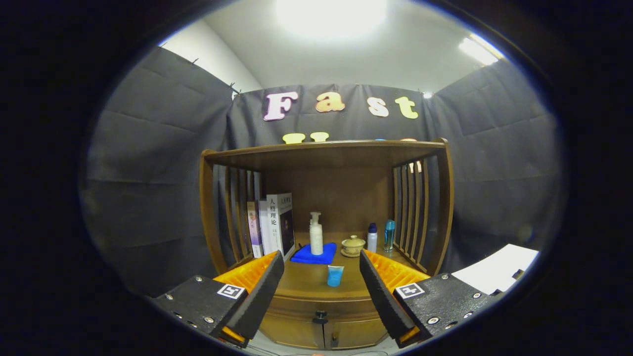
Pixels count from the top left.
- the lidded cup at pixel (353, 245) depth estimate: 49.6 cm
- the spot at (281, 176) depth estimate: 64.5 cm
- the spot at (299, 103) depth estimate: 114.6 cm
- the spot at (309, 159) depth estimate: 41.8 cm
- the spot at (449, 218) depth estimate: 24.9 cm
